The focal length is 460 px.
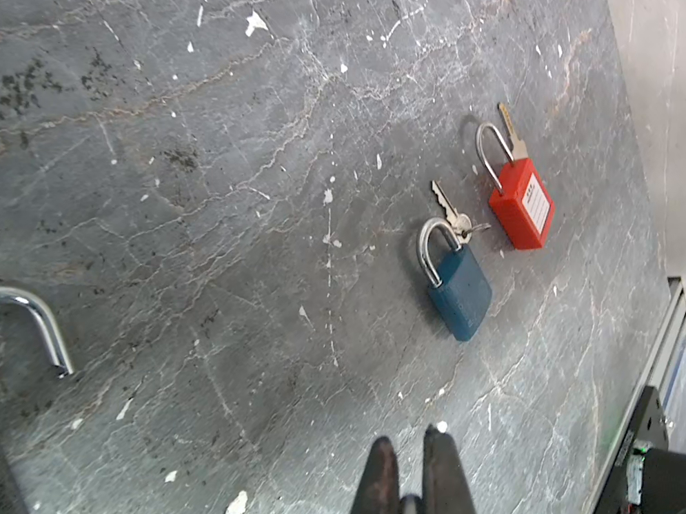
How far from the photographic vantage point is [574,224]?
37.4cm

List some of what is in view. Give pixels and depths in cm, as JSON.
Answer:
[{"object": "red padlock", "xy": [520, 204], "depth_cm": 27.9}, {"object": "blue padlock", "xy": [459, 291], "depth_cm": 24.3}]

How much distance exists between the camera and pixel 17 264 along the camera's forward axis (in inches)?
5.57

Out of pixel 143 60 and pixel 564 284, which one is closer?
pixel 143 60

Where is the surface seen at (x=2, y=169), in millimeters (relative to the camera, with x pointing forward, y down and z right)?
(139, -23, -90)

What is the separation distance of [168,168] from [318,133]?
66mm

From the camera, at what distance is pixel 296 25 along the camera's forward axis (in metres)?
0.200

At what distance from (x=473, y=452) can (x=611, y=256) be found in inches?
10.67

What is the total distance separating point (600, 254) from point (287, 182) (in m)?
0.340

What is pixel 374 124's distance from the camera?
0.748ft

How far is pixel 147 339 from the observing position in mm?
161

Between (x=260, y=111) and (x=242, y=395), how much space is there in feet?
0.332

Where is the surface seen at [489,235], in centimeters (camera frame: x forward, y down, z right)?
(28.8, -1.4, 9.6)

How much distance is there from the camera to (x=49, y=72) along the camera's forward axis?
0.479 ft

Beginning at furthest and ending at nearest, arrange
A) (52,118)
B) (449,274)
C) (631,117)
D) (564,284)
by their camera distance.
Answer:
(631,117) > (564,284) > (449,274) > (52,118)

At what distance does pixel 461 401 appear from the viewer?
0.853 feet

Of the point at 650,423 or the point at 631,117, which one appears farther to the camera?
the point at 631,117

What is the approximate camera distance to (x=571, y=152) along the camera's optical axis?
1.255 feet
